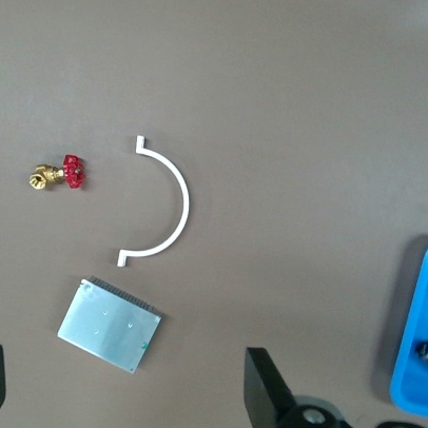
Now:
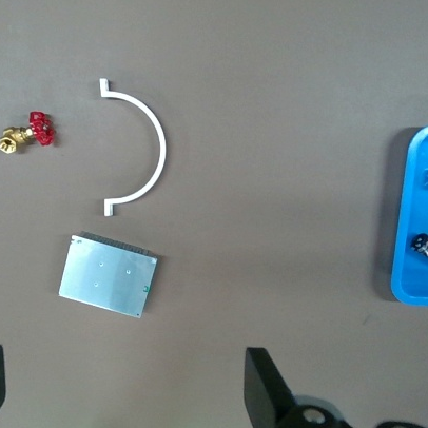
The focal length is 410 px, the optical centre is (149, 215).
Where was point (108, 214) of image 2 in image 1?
[120, 265]
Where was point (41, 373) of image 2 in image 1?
[23, 411]
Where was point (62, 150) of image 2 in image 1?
[88, 194]
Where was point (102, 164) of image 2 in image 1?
[124, 216]
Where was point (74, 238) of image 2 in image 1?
[83, 282]
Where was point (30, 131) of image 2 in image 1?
[61, 172]
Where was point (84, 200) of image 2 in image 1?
[100, 247]
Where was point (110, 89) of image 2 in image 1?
[145, 146]
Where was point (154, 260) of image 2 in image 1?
[157, 319]
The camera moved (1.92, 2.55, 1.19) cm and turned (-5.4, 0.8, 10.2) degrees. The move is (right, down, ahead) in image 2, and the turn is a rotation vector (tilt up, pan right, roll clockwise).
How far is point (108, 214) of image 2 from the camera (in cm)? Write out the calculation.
In image 1: (120, 265)
Lens distortion: small
Corrected for the turn = (120, 265) rotated by (5.4, -0.8, -10.2) degrees = (120, 231)
Parallax in y = 231 - 214 = 17 px
Pixels from centre = 231 - 215 = 16 px
Depth = (focal length * move down - pixels from centre * move ahead) / parallax = (410 * 2.55 - 16 * 1.19) / 17 = (1045.5 - 19.04) / 17 = 1026.46 / 17 = 60.4 cm
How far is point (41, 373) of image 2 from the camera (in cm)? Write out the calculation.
In image 1: (23, 411)
Lens distortion: small
Corrected for the turn = (23, 411) rotated by (5.4, -0.8, -10.2) degrees = (54, 385)
Parallax in x = 54 - 41 = 13 px
Pixels from centre = 54 - 149 = -95 px
Depth = (focal length * move right - pixels from centre * move ahead) / parallax = (410 * 1.92 - (-95) * 1.19) / 13 = (787.2 - (-113.05)) / 13 = 900.25 / 13 = 69.2 cm
